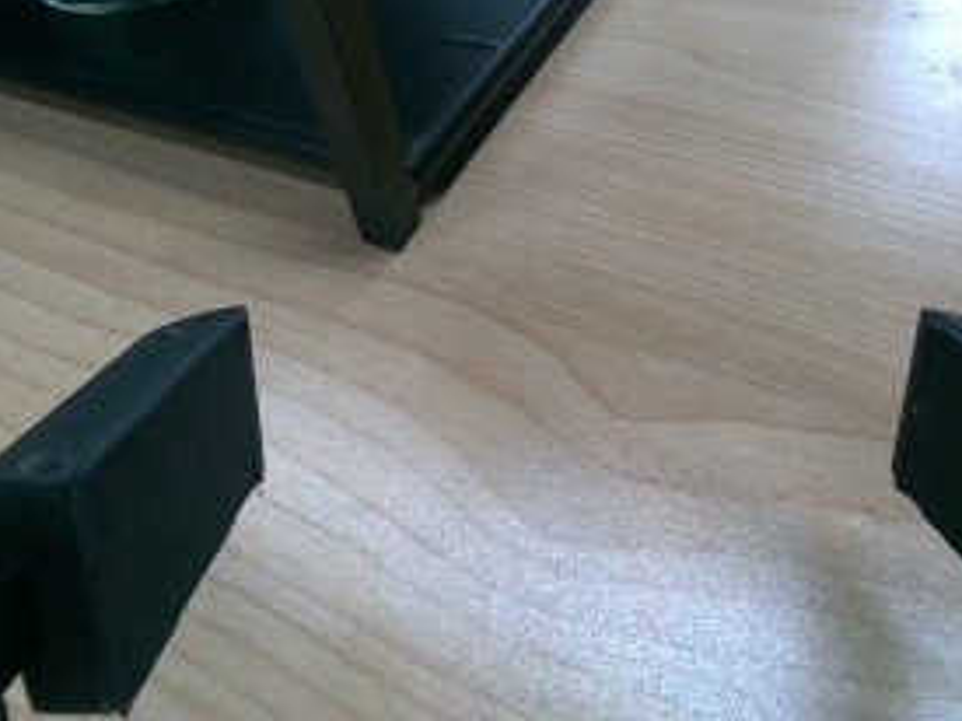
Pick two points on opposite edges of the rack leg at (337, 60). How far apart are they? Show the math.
True size ≈ 1.4 cm
Edges: (301, 71), (375, 49)
Size in pixels = √((375 − 301)² + (71 − 49)²) = 77 px
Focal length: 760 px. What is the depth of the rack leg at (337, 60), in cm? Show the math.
Distance from the camera = focal length × true size / size in pixels = 760 × 1.4 / 77 = 13.8 cm
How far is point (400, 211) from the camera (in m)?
0.160
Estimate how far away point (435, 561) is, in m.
0.121
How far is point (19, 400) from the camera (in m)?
0.149
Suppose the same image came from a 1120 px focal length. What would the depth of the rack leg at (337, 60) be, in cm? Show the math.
Distance from the camera = focal length × true size / size in pixels = 1120 × 1.4 / 77 = 20.4 cm
